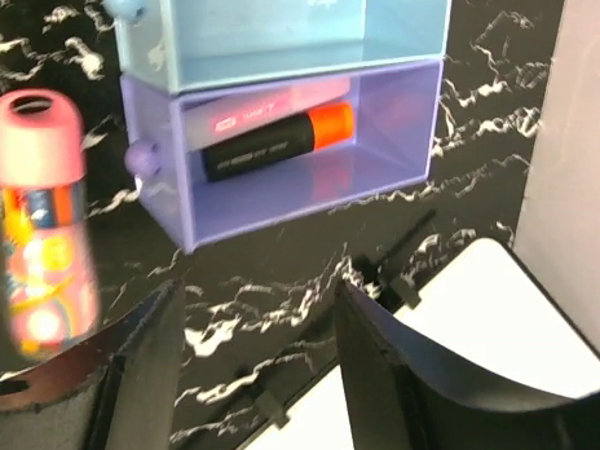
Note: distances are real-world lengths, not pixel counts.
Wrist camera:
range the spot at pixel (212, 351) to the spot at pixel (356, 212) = 0.154 m
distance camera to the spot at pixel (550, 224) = 0.523 m
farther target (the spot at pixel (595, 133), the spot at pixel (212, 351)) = The spot at pixel (595, 133)
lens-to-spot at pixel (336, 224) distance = 0.400 m
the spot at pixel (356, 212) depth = 0.407 m
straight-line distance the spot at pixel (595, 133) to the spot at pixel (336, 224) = 0.257 m
